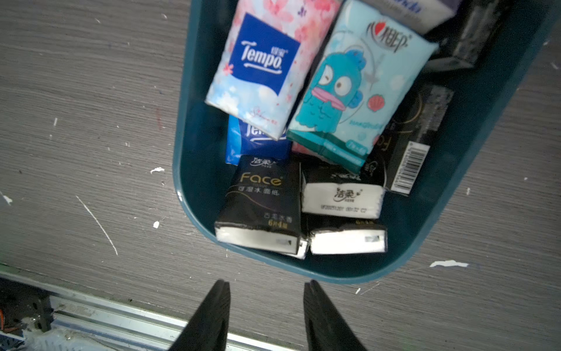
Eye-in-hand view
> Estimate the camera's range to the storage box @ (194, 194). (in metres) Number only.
0.139
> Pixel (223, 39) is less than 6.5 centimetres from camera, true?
No
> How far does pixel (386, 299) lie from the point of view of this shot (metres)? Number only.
0.215
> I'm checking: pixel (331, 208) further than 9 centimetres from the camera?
Yes
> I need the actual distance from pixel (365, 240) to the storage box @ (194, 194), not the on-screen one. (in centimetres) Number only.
11.8
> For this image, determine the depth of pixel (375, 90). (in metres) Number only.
0.106
